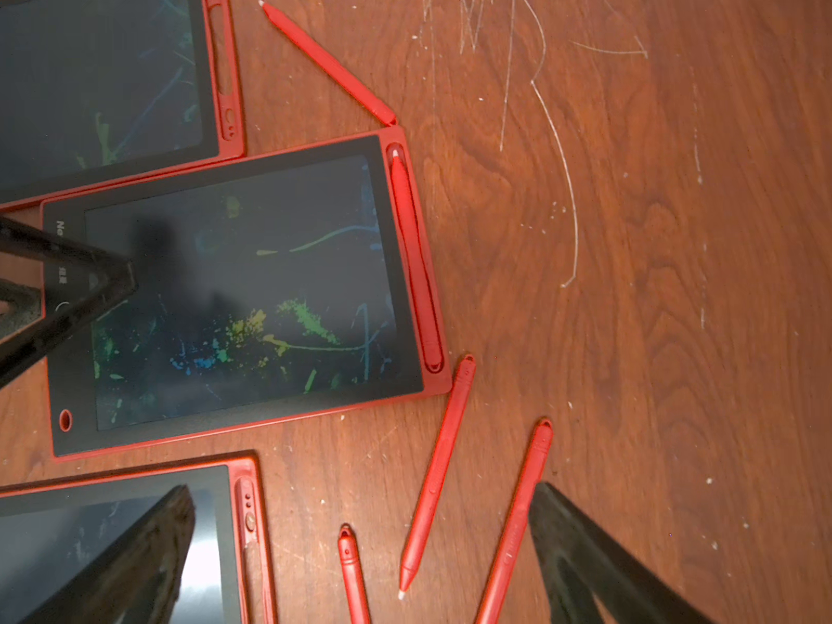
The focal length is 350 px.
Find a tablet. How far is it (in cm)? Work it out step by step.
Position in the image: (264, 328)
Edges: (210, 166), (254, 424)
Apparent span = √((254 − 210)² + (424 − 166)²) = 262 px
True span ≈ 14.1 cm
Distance from the camera = focal length × true span / apparent span = 350 × 14.1 / 262 = 18.8 cm
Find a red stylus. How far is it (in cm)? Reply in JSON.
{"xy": [496, 586], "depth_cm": 17.0}
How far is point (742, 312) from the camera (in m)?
0.183
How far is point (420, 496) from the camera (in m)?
0.178
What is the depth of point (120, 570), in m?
0.065
